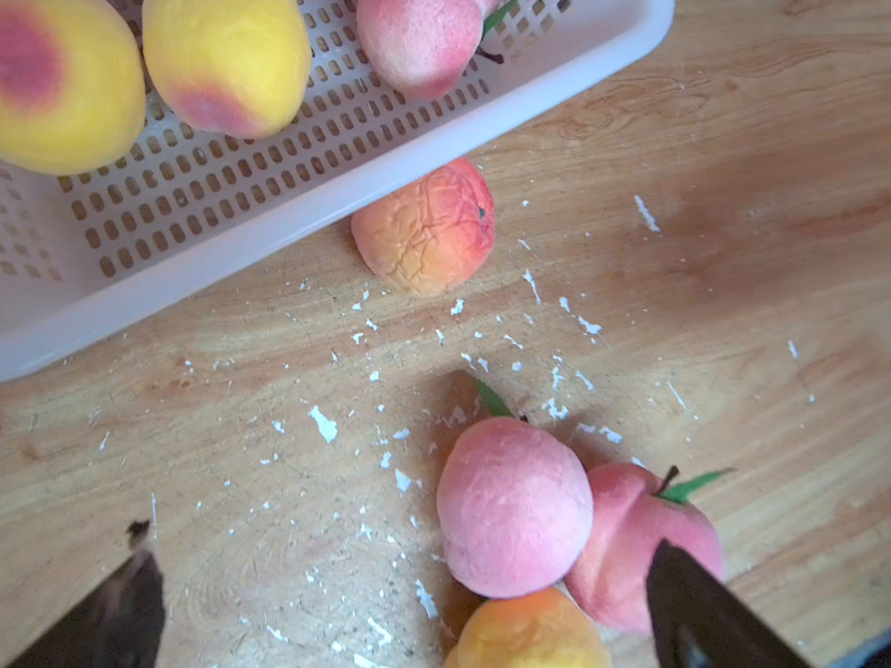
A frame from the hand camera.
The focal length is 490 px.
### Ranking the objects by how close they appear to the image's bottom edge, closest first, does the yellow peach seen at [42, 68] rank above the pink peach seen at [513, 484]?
no

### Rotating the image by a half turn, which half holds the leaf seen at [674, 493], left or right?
left

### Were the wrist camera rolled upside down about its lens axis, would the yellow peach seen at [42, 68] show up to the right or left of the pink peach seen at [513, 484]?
right

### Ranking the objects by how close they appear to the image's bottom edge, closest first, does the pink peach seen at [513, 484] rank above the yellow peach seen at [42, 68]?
yes

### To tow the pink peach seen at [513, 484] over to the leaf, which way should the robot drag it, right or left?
right

